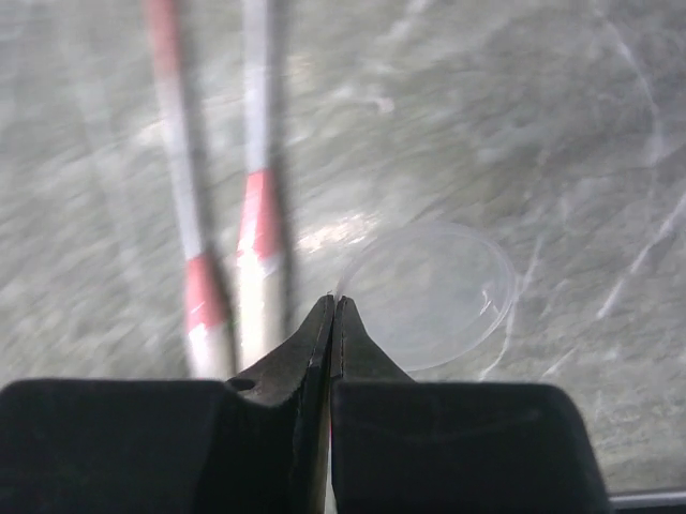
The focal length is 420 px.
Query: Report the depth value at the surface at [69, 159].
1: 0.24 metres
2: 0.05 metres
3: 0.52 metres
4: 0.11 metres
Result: 1
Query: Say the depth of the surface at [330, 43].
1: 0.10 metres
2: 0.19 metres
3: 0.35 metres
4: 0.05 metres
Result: 2
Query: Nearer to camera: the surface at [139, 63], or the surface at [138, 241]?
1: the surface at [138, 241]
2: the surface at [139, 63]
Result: 2
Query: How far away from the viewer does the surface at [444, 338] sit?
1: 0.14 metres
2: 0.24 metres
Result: 2
